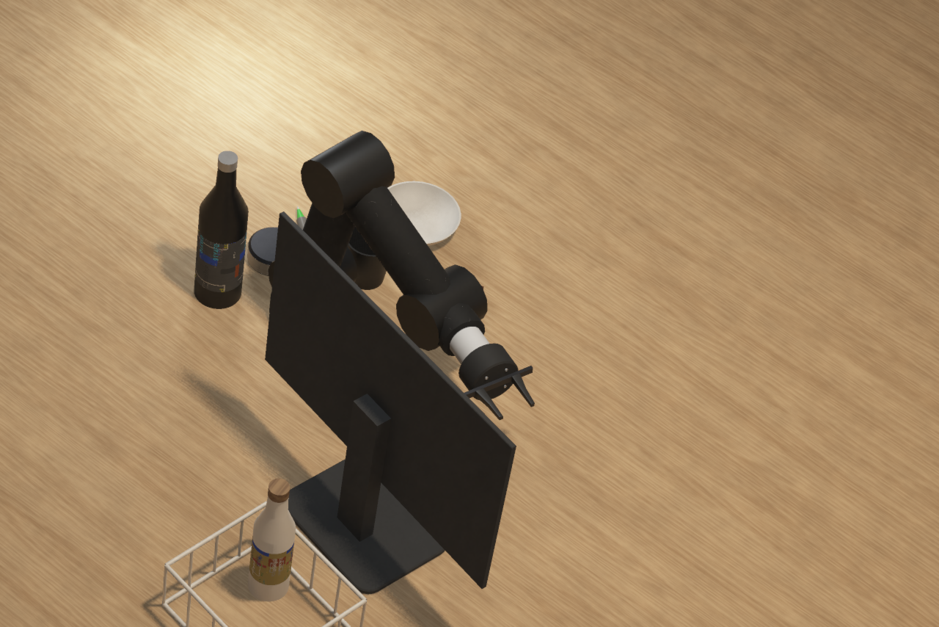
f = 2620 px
Need depth of the bottle at 221,239 from the camera. Reply in plain English.
13.3 ft or so.
what is distance of pixel 403,536 to the camera
Reply in plain English.
I'd say 12.8 ft.
Give me the direct distance from the monitor at 389,426 to the bowl at 428,209. Reply in plain English.
Best guess: 2.4 ft.
How far is pixel 259,539 located from the bottle at 221,239? Reply in plain English.
About 1.8 ft.
How far back from pixel 433,497 is the bowl at 428,209 along the optical axis? Reply in plain English.
Around 2.2 ft deeper.
